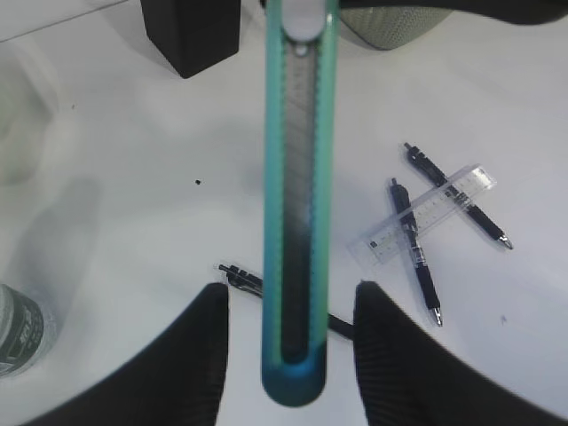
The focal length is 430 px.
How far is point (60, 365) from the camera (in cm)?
34.1
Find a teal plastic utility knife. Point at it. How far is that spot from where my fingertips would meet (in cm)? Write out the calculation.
Where the fingertips would meet: at (293, 314), depth ≈ 12.0 cm
Teal plastic utility knife: at (303, 26), depth ≈ 9.3 cm
Ahead = object depth - fingertip depth = 9.3 - 12.0 = -2.7 cm
Right of the fingertips ≈ 0.2 cm
Down from the fingertips ≈ -6.9 cm
Straight-line distance = √(ahead² + right² + down²) = √((-2.7)² + 0.2² + (-6.9)²) = 7.4 cm
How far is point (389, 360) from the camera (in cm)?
8.7
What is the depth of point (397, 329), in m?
0.09
